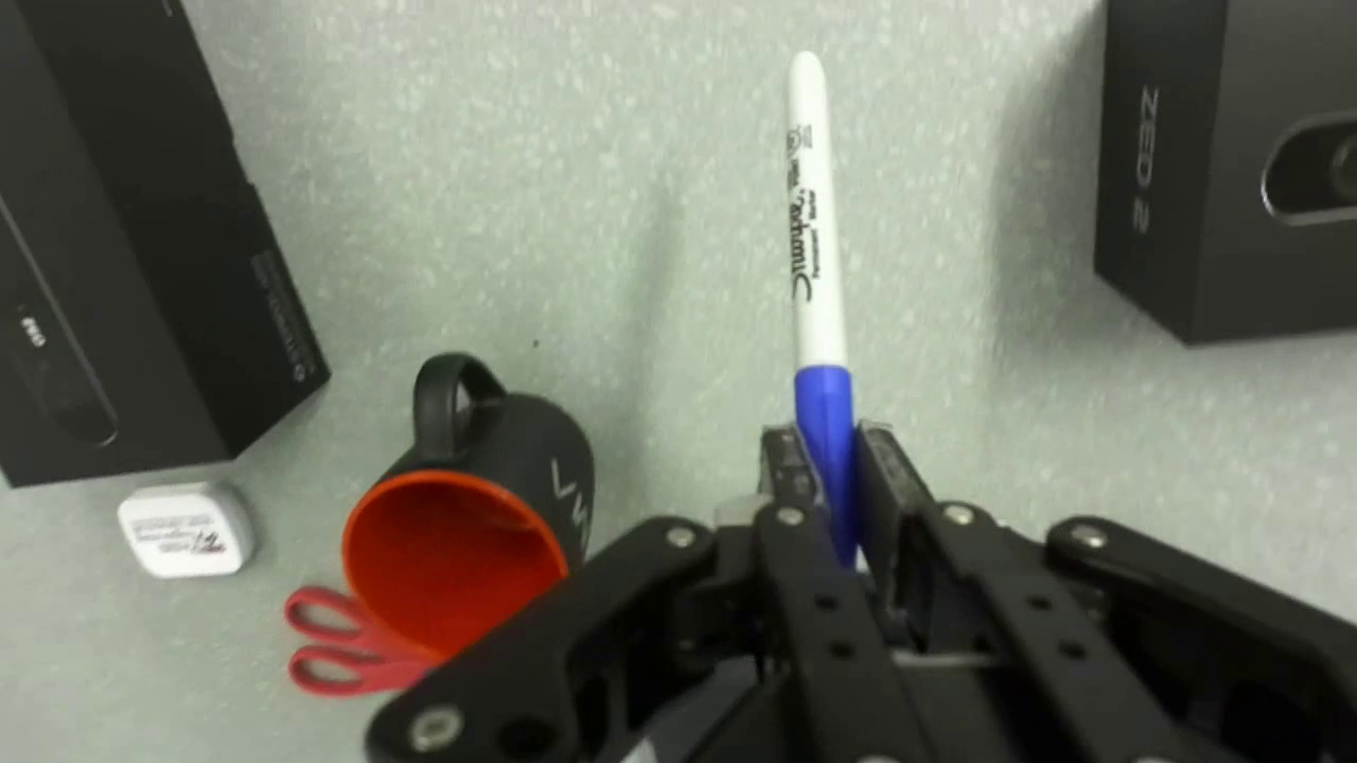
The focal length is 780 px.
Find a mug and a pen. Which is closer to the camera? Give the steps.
Mug: pixel (469, 526), depth ~ 34.2 cm
Pen: pixel (817, 289), depth ~ 17.1 cm
Comparison: 17.1 < 34.2
Closer to the camera: pen
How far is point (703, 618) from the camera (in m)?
0.120
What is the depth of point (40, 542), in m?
0.429
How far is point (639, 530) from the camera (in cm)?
12.3
